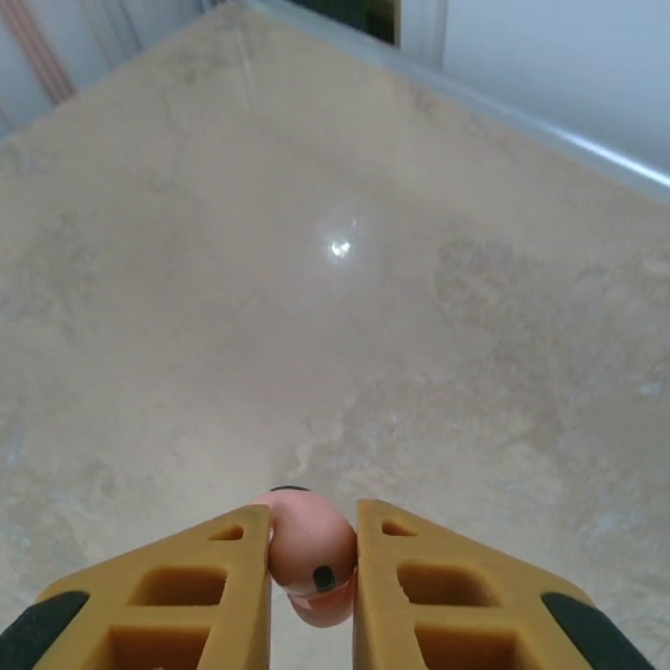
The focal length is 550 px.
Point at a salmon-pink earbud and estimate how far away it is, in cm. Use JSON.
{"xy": [311, 554], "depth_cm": 8.4}
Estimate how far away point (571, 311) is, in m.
0.397
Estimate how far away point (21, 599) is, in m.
0.340
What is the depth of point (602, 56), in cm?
50.5
